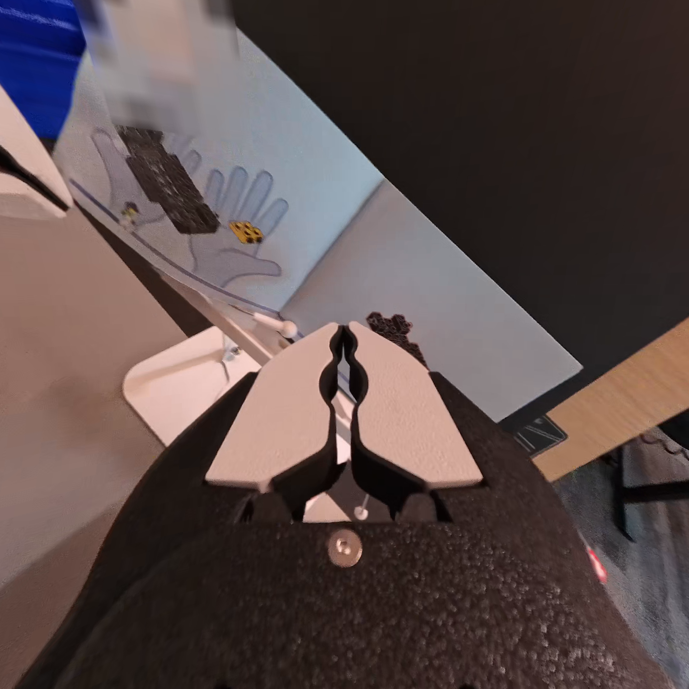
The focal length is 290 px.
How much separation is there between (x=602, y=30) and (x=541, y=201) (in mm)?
57

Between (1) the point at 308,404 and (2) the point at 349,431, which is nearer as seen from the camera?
(1) the point at 308,404

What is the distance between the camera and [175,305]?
350 mm

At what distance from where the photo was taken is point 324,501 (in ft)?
1.021

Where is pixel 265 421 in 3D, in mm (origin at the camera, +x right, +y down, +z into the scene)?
(-21, 21, 78)

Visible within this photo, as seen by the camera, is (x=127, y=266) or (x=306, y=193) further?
(x=127, y=266)

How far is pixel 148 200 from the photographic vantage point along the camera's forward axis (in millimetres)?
143

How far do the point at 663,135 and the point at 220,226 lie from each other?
194 mm

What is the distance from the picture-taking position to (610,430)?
0.148 meters

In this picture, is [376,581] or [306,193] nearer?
[376,581]

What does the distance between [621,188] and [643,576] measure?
2336 millimetres

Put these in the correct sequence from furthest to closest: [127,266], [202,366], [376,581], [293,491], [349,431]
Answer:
1. [127,266]
2. [202,366]
3. [349,431]
4. [293,491]
5. [376,581]

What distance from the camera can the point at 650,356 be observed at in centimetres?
12.5

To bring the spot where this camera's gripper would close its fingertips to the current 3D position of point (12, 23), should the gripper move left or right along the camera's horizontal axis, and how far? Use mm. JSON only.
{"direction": "left", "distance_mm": 472}

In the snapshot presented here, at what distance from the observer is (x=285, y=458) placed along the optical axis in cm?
6.8

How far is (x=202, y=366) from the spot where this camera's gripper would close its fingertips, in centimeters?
24.2

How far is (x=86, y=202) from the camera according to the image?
0.149 metres

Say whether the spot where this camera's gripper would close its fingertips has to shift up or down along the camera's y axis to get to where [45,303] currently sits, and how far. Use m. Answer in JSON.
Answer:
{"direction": "up", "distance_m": 0.032}

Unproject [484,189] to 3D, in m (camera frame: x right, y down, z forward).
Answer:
(0.062, -0.069, 0.128)

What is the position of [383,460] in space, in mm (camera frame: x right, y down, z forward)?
(9, 27, 68)

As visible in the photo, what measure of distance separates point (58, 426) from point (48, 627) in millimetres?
139

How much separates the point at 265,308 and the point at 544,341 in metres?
0.148

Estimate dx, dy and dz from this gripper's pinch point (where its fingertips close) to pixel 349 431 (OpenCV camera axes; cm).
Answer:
(0.3, 6.0, 2.7)

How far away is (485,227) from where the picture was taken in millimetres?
131

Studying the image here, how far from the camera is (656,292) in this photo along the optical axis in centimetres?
11.8

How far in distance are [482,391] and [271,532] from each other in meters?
0.131

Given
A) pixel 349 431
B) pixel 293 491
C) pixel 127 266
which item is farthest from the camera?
pixel 127 266
